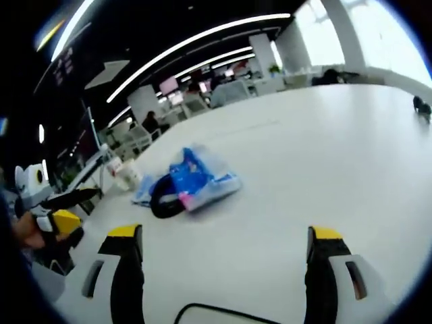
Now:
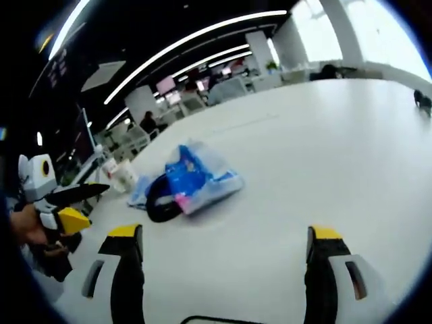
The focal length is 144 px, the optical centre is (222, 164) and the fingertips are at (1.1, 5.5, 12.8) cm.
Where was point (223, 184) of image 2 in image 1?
[223, 185]
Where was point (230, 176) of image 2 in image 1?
[229, 178]
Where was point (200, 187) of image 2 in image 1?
[202, 186]
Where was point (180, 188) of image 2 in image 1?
[184, 187]
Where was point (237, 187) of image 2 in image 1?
[235, 188]
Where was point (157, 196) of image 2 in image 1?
[161, 194]
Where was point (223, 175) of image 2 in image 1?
[223, 176]
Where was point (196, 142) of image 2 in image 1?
[199, 146]
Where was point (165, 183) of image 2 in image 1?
[170, 183]
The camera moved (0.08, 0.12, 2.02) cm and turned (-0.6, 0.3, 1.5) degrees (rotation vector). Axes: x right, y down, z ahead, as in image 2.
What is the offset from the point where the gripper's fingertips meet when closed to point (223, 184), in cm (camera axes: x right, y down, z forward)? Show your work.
Same point in image 1: (223, 185)
Lens distortion: small
With the camera's turn undone = (223, 185) rotated by (0.6, -0.3, -1.5) degrees = (223, 183)
Parallax in y = 183 - 184 = -1 px, too small to triangulate
Depth by eye ≈ 19.4 cm
Right of the camera = (x - centre x) · depth / focal length = (223 - 222) · 19.4 / 144 = 0.1 cm
Down from the camera = (y - centre y) · depth / focal length = (184 - 164) · 19.4 / 144 = 2.7 cm
From the fingertips = (right, down, depth) - fingertips = (0.1, 2.7, 19.4) - (1.1, 5.5, 12.8) = (-1.0, -2.8, 6.6) cm
Would closing now pinch that exact spot? no
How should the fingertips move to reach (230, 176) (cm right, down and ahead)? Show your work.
Same point in image 1: (229, 178)
Lens distortion: small
With the camera's turn undone = (229, 178) rotated by (0.6, -0.3, -1.5) degrees = (229, 176)
Parallax in x = 229 - 230 = -1 px, too small to triangulate
Depth by eye ≈ 19.8 cm
Right of the camera = (x - centre x) · depth / focal length = (230 - 222) · 19.8 / 144 = 1.1 cm
Down from the camera = (y - centre y) · depth / focal length = (176 - 164) · 19.8 / 144 = 1.7 cm
From the fingertips = (right, down, depth) - fingertips = (1.1, 1.7, 19.8) - (1.1, 5.5, 12.8) = (0.0, -3.8, 7.0) cm
Would closing now pinch that exact spot? no
